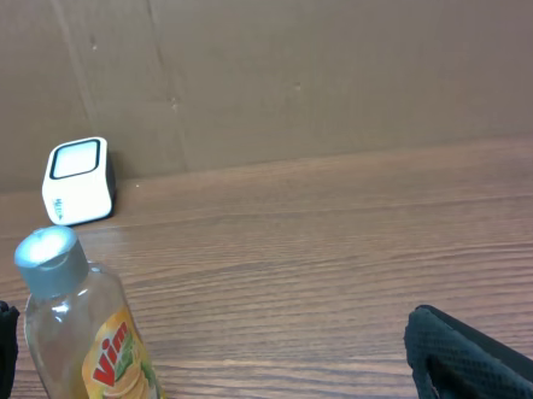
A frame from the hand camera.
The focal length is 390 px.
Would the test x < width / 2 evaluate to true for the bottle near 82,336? yes
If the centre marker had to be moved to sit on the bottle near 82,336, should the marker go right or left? left
